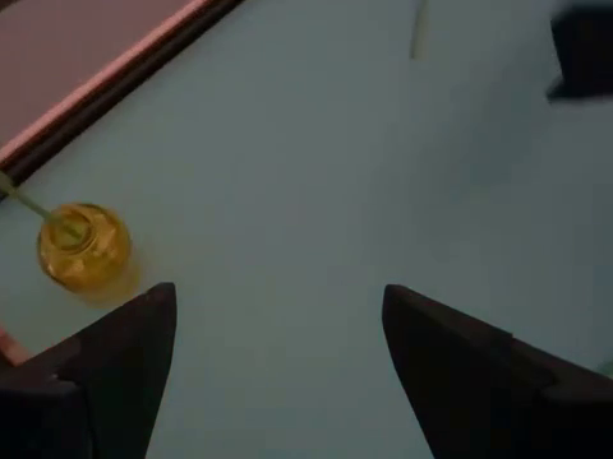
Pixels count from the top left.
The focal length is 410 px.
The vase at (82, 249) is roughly 6.4 cm across.
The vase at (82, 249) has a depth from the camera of 28.2 cm.
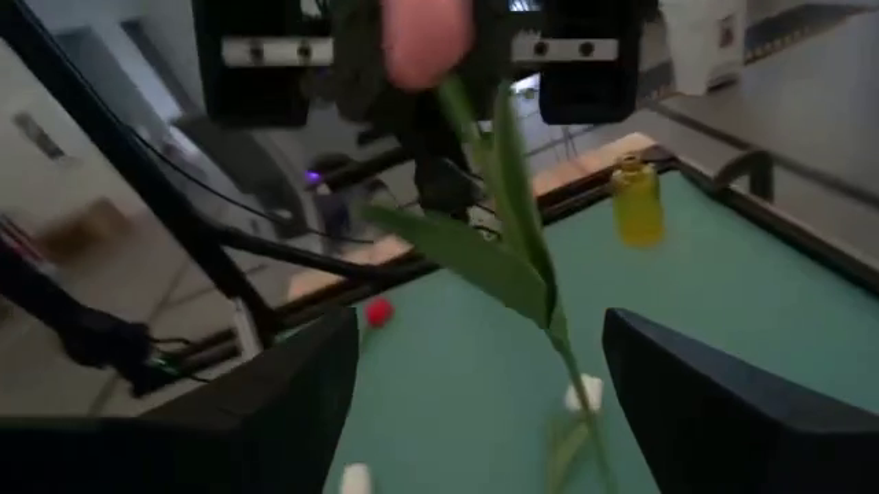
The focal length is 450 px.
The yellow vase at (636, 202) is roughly 6.0 cm across.
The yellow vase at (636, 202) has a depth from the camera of 58.6 cm.
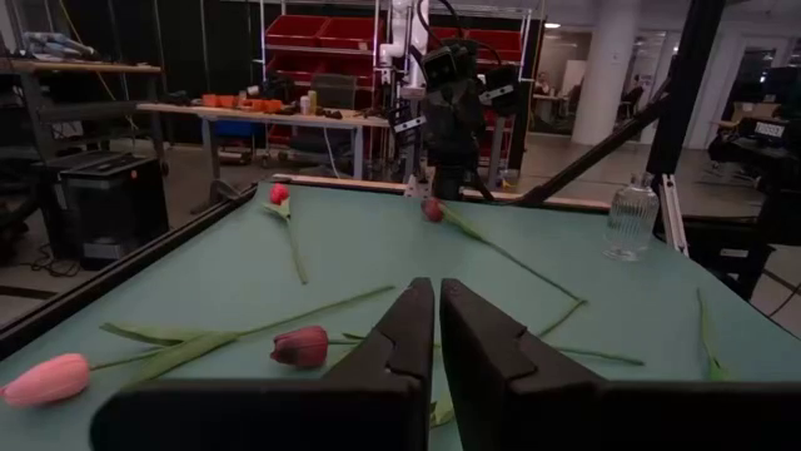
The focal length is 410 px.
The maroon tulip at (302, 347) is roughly 4.3 cm across.
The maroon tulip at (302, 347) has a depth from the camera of 32.9 cm.
